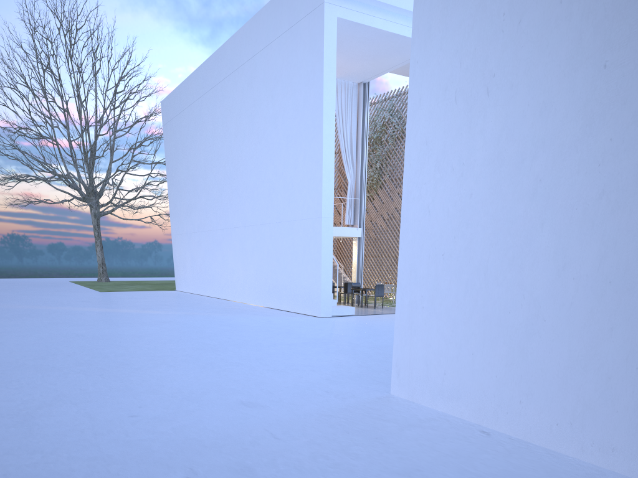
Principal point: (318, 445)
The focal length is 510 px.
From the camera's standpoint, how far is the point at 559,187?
7.04 ft

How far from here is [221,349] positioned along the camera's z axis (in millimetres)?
4937

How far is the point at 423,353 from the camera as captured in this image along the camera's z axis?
9.90 ft

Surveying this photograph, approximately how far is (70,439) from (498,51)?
264 centimetres

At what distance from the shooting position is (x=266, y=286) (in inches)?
358

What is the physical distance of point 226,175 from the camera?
979 cm

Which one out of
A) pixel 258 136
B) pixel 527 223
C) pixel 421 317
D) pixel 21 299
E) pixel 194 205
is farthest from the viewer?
pixel 194 205

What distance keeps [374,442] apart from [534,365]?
2.70 feet

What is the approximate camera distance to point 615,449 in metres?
2.13

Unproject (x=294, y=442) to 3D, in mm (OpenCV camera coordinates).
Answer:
(-117, -10, 2440)

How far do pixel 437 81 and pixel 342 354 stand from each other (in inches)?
94.3

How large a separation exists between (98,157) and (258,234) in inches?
393

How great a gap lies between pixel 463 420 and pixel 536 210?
107cm

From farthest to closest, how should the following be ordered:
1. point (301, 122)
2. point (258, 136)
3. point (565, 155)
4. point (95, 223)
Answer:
point (95, 223) → point (258, 136) → point (301, 122) → point (565, 155)

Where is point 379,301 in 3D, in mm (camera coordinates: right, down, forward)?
(1263, -3016, 10773)

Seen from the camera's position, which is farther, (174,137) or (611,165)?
(174,137)

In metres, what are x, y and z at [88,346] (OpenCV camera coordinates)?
(-2.25, -0.96, 5.00)

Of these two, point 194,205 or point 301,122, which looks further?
point 194,205

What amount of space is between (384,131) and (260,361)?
925cm

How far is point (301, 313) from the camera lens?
8183 mm

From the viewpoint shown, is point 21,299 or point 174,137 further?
point 174,137

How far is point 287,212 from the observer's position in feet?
26.4

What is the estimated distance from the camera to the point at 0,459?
87.0 inches
